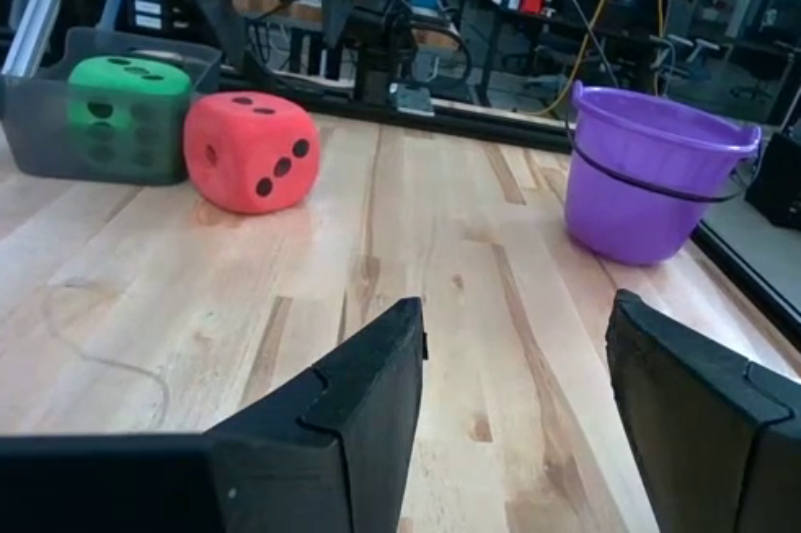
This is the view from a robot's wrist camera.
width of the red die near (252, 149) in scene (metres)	0.107
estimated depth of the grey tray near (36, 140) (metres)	0.407
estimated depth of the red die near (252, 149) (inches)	16.0
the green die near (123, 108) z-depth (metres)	0.404
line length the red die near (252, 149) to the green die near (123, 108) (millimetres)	105
